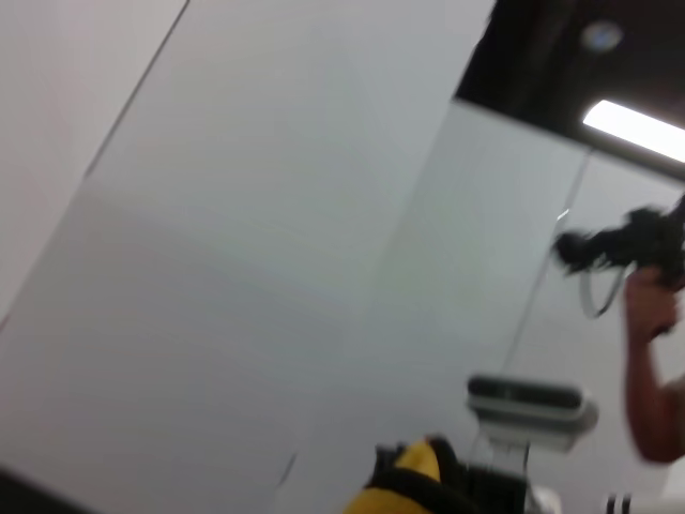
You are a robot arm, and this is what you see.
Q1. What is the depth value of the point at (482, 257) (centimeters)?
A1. approximately 148.2 cm

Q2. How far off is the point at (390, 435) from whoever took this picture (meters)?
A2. approximately 1.349 m

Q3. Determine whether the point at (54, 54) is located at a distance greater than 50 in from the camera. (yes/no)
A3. no

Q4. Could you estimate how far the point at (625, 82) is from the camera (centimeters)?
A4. approximately 408.0 cm

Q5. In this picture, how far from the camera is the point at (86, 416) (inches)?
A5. approximately 30.9 in

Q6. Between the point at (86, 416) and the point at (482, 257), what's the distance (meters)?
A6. approximately 0.959 m

